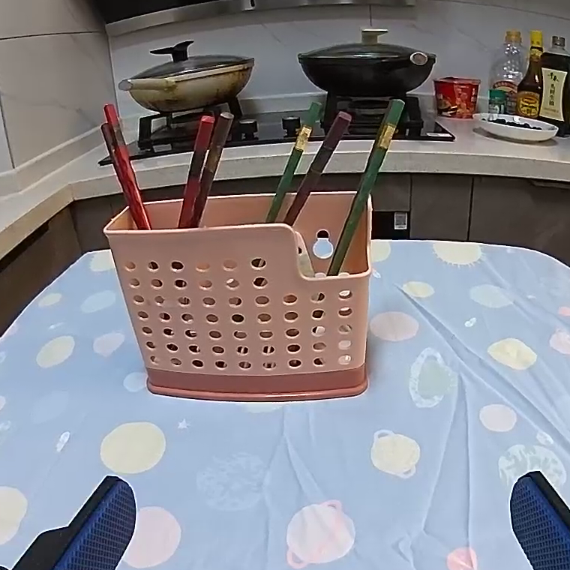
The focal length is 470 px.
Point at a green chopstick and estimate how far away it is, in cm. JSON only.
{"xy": [397, 103], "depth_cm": 29.2}
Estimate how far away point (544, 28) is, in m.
1.031
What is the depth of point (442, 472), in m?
0.299
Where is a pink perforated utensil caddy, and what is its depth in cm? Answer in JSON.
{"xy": [226, 316], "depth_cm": 32.0}
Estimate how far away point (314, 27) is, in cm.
108.0
